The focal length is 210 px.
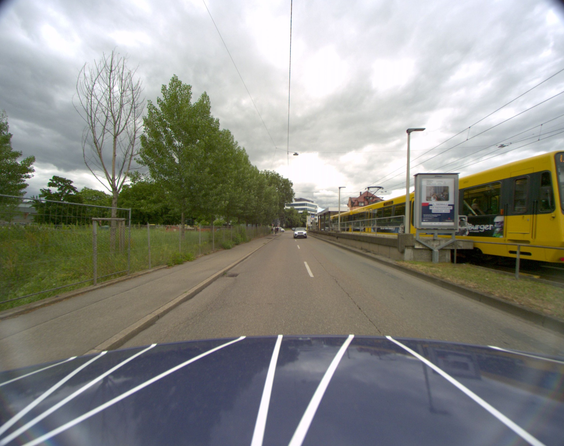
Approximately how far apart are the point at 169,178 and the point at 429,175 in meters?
13.3

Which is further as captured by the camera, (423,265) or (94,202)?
(94,202)

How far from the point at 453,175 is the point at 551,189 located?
2.78 meters

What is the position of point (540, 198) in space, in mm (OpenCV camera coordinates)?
(7072, -669, 5857)

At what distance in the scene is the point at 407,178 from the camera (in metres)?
7.80

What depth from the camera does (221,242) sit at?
14.6 meters

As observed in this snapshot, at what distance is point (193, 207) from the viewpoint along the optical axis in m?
12.6

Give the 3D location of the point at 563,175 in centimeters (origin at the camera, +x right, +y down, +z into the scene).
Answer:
(768, -128, 586)

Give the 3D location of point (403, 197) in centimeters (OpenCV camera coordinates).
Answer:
(735, -151, 1288)

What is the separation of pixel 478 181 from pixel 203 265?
36.7ft

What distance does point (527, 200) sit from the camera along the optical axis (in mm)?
6163

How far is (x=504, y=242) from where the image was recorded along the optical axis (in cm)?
667

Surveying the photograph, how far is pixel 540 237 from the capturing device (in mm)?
5792

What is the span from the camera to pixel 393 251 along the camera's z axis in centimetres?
872

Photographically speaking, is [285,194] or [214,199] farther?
[285,194]

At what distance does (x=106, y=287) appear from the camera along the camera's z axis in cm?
539

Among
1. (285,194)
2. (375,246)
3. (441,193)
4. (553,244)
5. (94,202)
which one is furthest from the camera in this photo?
(94,202)

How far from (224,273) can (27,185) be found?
1980 cm

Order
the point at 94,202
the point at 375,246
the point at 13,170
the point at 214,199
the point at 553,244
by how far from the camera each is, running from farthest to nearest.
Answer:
the point at 94,202
the point at 13,170
the point at 214,199
the point at 375,246
the point at 553,244

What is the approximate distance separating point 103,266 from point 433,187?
39.4ft

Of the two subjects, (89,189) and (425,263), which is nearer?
(425,263)

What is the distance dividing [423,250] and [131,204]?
2191 inches

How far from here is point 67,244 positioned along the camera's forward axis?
935 cm
